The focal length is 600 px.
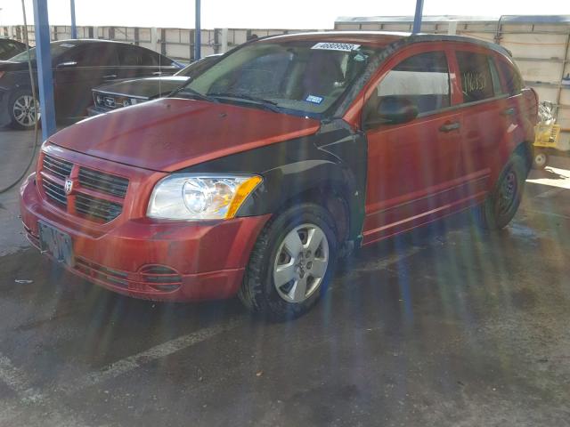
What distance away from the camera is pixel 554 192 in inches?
293

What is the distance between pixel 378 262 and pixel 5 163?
5.24 m

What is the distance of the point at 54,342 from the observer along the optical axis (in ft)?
10.6

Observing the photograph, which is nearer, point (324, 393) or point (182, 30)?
point (324, 393)

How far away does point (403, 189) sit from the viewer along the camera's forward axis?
4145mm

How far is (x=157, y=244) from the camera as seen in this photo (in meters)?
2.96

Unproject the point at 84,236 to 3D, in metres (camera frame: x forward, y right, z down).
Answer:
(3.14, -1.05, 0.12)

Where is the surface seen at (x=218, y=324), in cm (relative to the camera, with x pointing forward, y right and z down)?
(352, -39, 65)

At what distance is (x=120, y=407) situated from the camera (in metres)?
2.67

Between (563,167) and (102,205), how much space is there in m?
8.07

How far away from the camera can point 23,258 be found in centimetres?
446

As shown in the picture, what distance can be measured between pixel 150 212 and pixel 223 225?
1.26 feet

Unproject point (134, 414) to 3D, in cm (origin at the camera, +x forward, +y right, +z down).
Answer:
(262, -65, 88)

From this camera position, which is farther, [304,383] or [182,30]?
[182,30]

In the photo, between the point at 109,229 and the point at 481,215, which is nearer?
the point at 109,229

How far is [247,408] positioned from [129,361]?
73 centimetres

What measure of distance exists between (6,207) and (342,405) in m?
4.23

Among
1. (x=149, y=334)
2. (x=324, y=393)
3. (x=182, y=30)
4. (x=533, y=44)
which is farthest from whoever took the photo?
(x=182, y=30)

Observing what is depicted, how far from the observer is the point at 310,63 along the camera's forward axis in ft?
13.4

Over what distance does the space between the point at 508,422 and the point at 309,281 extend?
4.51ft

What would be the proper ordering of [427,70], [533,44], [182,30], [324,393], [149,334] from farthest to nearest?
[182,30] > [533,44] > [427,70] > [149,334] > [324,393]

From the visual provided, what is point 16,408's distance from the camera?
2.64 metres

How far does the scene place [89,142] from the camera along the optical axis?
136 inches
